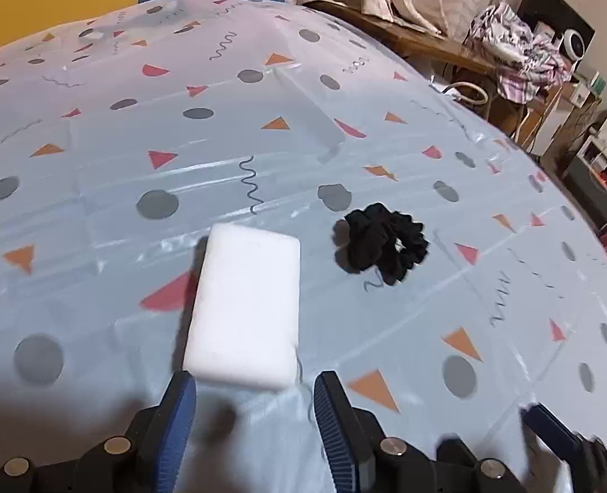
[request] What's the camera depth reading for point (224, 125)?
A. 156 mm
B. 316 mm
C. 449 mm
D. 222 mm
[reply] B
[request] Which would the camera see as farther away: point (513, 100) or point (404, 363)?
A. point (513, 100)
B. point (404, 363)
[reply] A
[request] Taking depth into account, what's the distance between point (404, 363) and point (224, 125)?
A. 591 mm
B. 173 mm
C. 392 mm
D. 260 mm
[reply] D
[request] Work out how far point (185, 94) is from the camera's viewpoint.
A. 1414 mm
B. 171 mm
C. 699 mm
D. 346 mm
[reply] D
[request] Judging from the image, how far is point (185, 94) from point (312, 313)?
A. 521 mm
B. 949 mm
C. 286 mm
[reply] C
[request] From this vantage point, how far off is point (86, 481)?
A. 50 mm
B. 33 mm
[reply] A
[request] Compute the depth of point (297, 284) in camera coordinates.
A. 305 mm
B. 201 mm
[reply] B
